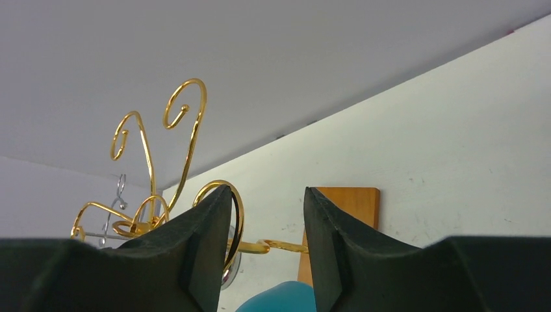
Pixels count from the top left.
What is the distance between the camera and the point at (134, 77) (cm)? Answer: 48.4 cm
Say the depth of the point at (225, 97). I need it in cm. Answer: 53.9 cm
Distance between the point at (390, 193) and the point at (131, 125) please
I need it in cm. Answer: 54.7 cm
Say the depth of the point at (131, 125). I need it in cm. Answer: 62.7 cm
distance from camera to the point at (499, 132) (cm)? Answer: 35.2 cm
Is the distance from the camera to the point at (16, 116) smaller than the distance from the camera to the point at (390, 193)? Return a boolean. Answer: false
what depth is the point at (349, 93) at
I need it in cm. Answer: 52.5 cm
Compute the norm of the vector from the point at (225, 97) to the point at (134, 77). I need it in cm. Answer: 16.0 cm
